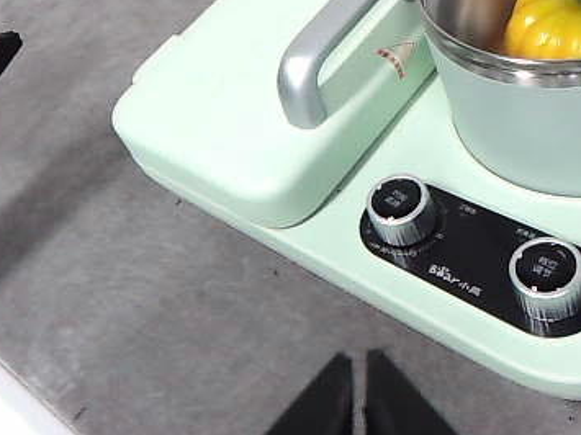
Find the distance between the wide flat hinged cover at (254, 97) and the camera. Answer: 43.8 cm.
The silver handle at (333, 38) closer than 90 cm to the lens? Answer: Yep.
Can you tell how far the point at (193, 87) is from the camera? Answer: 46.6 cm.
